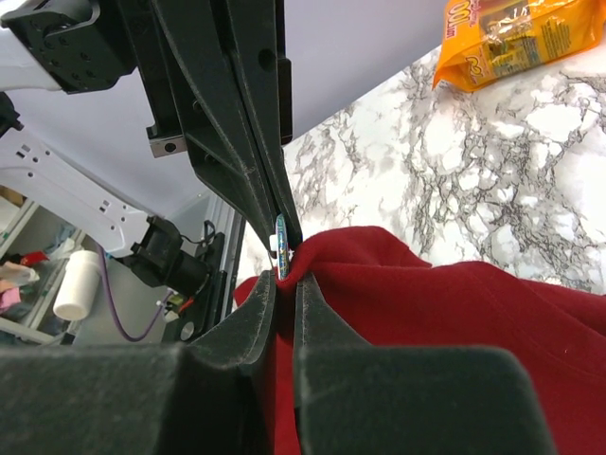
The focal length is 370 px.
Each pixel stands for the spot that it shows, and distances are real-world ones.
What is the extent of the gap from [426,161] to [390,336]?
0.333 meters

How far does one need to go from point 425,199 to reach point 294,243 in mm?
302

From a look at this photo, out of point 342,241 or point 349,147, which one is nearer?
point 342,241

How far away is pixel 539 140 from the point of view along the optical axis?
0.368m

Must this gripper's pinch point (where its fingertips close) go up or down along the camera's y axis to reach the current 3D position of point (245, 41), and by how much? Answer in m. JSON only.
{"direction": "up", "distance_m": 0.097}

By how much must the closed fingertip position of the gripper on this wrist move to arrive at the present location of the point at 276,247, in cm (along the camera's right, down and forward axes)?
(-0.6, -1.2, 0.5)

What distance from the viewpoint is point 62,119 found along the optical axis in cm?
72.0

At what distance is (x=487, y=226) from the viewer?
0.355 m

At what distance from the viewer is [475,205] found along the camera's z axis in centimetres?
37.6

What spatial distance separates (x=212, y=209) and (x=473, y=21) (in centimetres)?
55.7

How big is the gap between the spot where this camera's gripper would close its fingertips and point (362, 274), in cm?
3.2

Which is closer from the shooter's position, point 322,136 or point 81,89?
point 81,89

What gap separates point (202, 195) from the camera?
0.849 metres

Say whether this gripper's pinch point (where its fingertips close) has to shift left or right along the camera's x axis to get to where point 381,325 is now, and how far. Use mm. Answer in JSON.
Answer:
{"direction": "right", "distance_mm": 40}

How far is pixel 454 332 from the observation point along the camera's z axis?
17.7cm

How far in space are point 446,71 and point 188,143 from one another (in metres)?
0.388

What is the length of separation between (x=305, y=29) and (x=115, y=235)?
16.79 inches

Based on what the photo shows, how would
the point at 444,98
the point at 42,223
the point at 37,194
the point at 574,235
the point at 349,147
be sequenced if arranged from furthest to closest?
the point at 42,223, the point at 349,147, the point at 444,98, the point at 37,194, the point at 574,235

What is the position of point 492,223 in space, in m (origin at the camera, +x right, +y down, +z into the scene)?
(0.178, -0.006, 0.352)

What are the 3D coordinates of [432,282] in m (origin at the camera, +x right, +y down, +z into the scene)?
(0.059, 0.025, 0.172)

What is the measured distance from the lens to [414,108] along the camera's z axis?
0.528 metres

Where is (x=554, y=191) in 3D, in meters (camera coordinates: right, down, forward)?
(0.224, -0.034, 0.330)

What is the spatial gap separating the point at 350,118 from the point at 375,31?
0.456ft

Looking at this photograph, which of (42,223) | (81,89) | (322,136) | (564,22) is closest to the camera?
(81,89)

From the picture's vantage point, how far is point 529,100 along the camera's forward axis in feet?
1.323

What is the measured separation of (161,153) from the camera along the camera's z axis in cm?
20.2

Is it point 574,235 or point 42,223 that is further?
point 42,223
